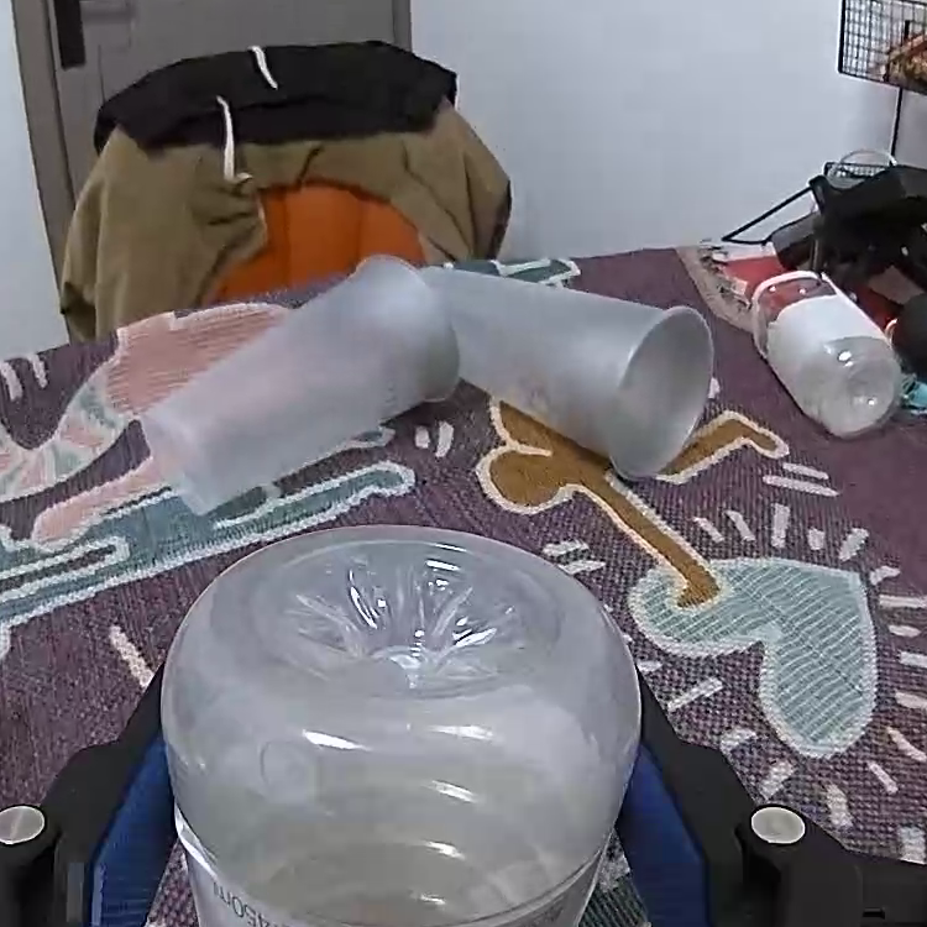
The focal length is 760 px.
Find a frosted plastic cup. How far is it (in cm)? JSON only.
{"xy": [368, 350], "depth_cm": 37.5}
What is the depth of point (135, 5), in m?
1.313
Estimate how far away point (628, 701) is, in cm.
9.2
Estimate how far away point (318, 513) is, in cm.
35.3
